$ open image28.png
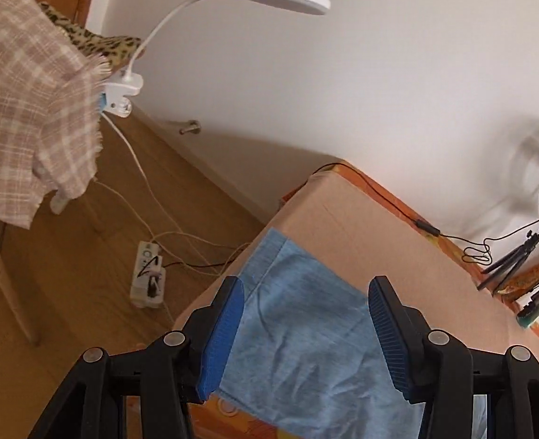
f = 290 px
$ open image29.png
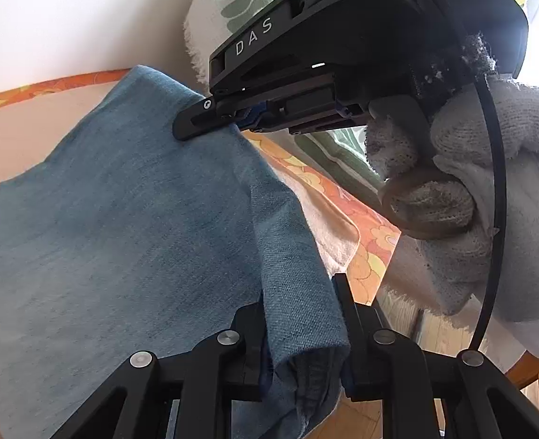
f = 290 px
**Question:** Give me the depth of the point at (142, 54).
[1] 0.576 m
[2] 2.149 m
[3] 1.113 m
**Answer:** 1

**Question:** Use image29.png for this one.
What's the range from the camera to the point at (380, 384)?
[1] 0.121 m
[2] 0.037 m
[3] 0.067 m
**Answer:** 3

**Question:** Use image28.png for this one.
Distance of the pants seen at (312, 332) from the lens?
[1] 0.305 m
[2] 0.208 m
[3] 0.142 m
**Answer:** 1

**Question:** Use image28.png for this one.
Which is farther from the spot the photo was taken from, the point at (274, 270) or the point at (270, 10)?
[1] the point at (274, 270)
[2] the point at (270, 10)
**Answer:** 2

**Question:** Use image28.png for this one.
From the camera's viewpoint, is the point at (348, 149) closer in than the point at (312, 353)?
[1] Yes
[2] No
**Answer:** 2

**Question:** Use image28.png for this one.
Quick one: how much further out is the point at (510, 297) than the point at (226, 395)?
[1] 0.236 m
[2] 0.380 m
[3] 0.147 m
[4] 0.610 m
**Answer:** 2

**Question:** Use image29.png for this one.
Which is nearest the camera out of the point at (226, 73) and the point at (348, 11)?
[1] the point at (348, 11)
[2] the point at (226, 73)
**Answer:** 1

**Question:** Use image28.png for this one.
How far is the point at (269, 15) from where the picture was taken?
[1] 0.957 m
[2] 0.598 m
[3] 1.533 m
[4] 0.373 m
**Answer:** 2

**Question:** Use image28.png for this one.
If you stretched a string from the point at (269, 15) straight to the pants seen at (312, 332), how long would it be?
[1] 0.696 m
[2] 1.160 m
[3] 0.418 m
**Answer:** 1

